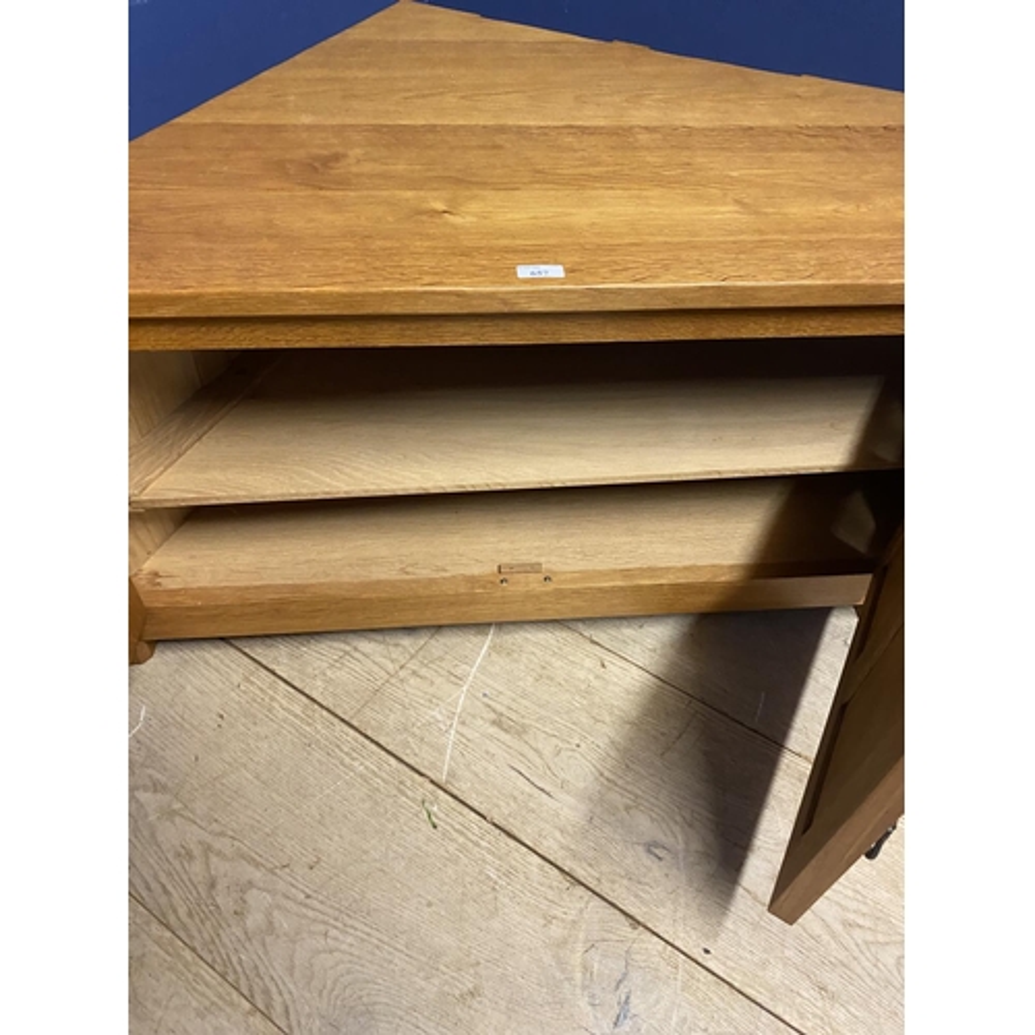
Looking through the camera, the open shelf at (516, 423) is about 1.53 m away.
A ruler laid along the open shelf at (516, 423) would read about 0.82 m.
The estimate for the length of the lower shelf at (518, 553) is 0.86 m.
